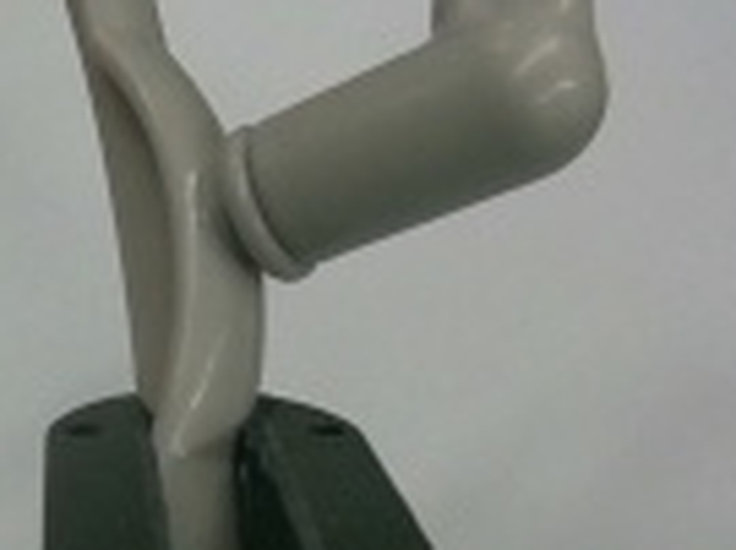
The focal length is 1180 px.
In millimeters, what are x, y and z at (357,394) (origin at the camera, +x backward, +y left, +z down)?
(-275, 3, 27)

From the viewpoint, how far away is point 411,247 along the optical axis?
0.310m

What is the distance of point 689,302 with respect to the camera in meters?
0.351

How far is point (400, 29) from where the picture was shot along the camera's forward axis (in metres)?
0.356

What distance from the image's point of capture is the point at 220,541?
0.093 meters

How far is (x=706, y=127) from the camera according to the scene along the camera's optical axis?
0.401 meters

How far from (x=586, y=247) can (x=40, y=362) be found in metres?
0.164

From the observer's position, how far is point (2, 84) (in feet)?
0.896

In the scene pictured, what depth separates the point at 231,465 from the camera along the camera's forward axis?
96 mm

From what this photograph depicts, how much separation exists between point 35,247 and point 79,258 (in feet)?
0.033

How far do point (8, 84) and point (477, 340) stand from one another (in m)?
0.129

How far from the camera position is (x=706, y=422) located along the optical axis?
32.7 cm

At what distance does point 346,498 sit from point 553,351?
0.766 feet

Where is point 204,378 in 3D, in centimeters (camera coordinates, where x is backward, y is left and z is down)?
(-9.5, 1.3, 0.8)

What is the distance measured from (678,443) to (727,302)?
5.7 centimetres

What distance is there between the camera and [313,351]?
0.902ft

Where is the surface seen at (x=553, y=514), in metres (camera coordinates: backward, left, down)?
(-0.285, -0.042, 0.056)

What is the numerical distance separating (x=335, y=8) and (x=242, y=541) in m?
0.271
